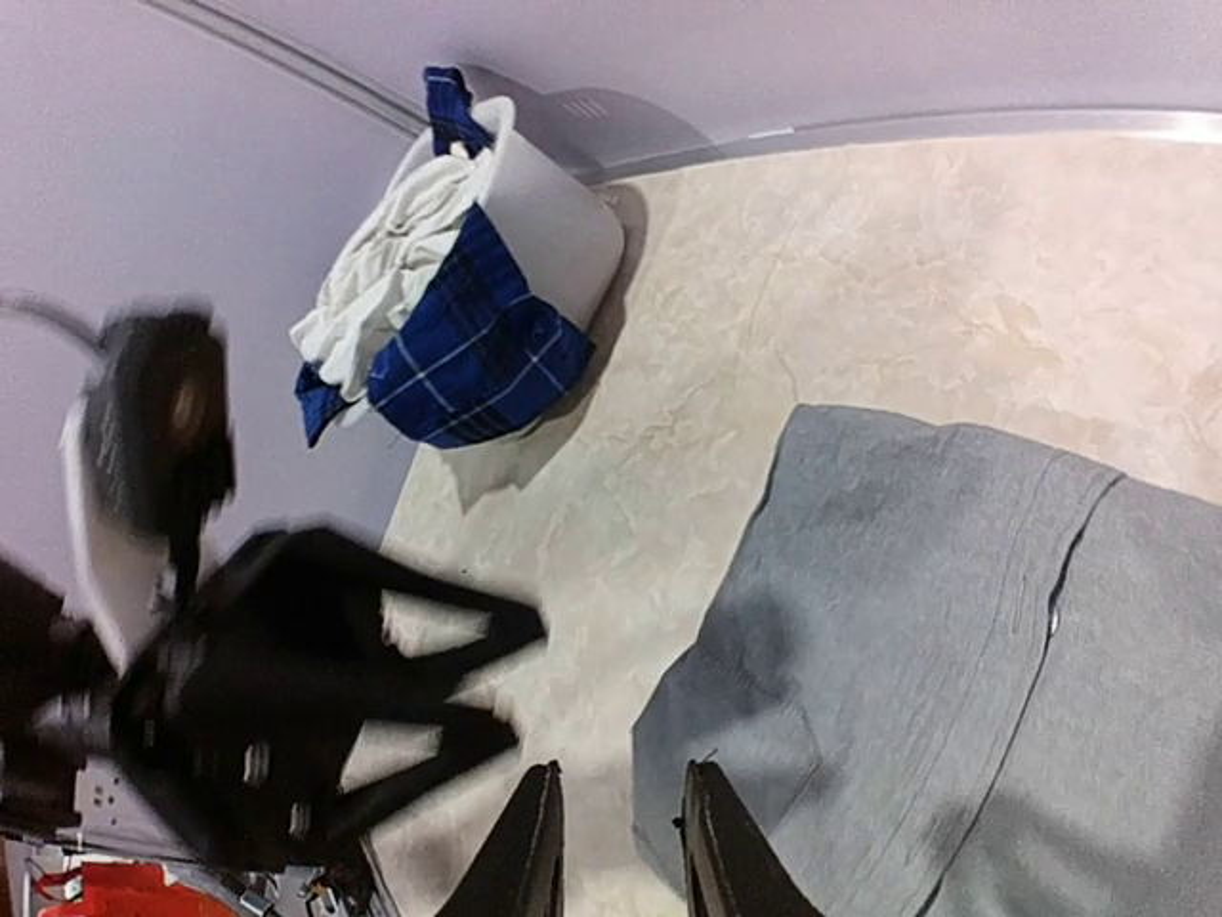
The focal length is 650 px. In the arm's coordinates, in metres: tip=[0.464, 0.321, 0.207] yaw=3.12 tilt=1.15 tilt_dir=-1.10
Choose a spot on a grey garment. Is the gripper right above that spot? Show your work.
Grey garment: at (854, 679)
Going straight down, the gripper lands at: (956, 755)
Offset right in the picture ≈ -0.037 m
Offset up in the picture ≈ 0.036 m
Picture right, in the arm's axes = (cos(yaw), sin(yaw)) = (cos(3.12), sin(3.12)) = (-1.000, 0.022)
Picture up, in the arm's axes = (-sin(yaw), cos(yaw)) = (-0.022, -1.000)
Move = offset right × picture right + offset up × picture up = -0.037 × (-1.000, 0.022) + 0.036 × (-0.022, -1.000) = (0.036, -0.037) m
Target = tip + move = (0.464, 0.321) + (0.036, -0.037) = (0.500, 0.284) m
Length of the move = √(0.036² + (-0.037)²) = 0.052 m
Lined up (within 0.02 m)? 0.052 ≥ 0.02, so no
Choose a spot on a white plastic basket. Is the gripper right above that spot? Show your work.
White plastic basket: at (562, 234)
Going straight down, the gripper lands at: (956, 755)
Offset right in the picture ≈ -0.179 m
Offset up in the picture ≈ 0.367 m
Picture right, in the arm's axes = (cos(yaw), sin(yaw)) = (cos(3.12), sin(3.12)) = (-1.000, 0.022)
Picture up, in the arm's axes = (-sin(yaw), cos(yaw)) = (-0.022, -1.000)
Move = offset right × picture right + offset up × picture up = -0.179 × (-1.000, 0.022) + 0.367 × (-0.022, -1.000) = (0.171, -0.371) m
Target = tip + move = (0.464, 0.321) + (0.171, -0.371) = (0.635, -0.050) m
Length of the move = √(0.171² + (-0.371)²) = 0.409 m
Lined up (within 0.02 m)? 0.409 ≥ 0.02, so no
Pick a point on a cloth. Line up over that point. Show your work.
Cloth: at (485, 354)
Going straight down, the gripper lands at: (956, 755)
Offset right in the picture ≈ -0.224 m
Offset up in the picture ≈ 0.268 m
Picture right, in the arm's axes = (cos(yaw), sin(yaw)) = (cos(3.12), sin(3.12)) = (-1.000, 0.022)
Picture up, in the arm's axes = (-sin(yaw), cos(yaw)) = (-0.022, -1.000)
Move = offset right × picture right + offset up × picture up = -0.224 × (-1.000, 0.022) + 0.268 × (-0.022, -1.000) = (0.218, -0.273) m
Target = tip + move = (0.464, 0.321) + (0.218, -0.273) = (0.682, 0.048) m
Length of the move = √(0.218² + (-0.273)²) = 0.349 m
Lined up already (within 0.02 m)? 0.349 ≥ 0.02, so no
